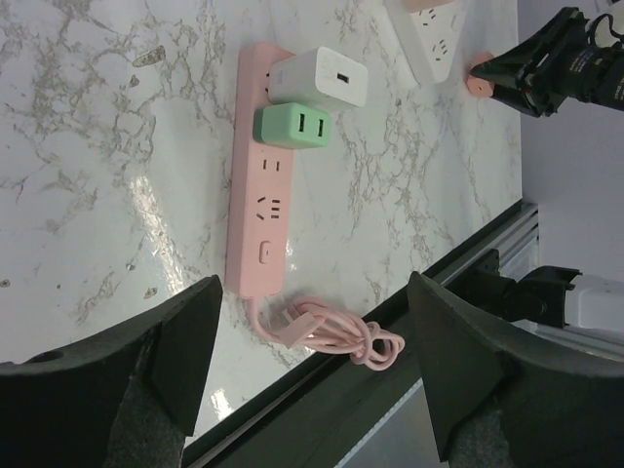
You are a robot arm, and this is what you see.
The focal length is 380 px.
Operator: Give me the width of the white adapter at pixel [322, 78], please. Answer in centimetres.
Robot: 3.9 centimetres
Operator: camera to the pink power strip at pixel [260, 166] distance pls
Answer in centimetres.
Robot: 30.2 centimetres
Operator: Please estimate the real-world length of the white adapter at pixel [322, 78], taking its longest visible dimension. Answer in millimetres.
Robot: 75 millimetres
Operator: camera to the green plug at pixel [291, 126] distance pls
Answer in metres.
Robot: 0.263 metres
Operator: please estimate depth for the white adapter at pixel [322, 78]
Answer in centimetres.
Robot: 26.1 centimetres
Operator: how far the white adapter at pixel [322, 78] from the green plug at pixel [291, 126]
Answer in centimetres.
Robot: 3.9 centimetres
